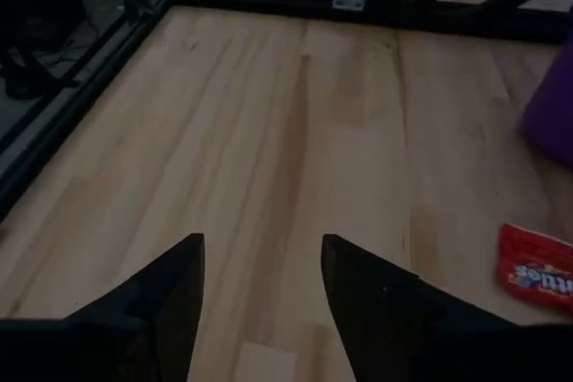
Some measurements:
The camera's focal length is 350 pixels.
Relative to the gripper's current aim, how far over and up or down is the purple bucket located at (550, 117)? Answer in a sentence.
The planar move that aligns the end effector with the purple bucket located at (550, 117) is 31.6 cm to the right and 0.5 cm up.
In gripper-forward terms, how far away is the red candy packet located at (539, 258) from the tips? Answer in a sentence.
The along-axis distance from the fingertips to the red candy packet located at (539, 258) works out to 16.5 cm.
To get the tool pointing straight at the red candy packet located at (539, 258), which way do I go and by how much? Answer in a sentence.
Pointing the fingers straight at the red candy packet located at (539, 258) calls for a shift of 25.1 cm to the right and 10.1 cm down.
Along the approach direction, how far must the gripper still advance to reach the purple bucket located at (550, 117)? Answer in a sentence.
The axial distance from the jaws to the purple bucket located at (550, 117) is 26.9 cm.
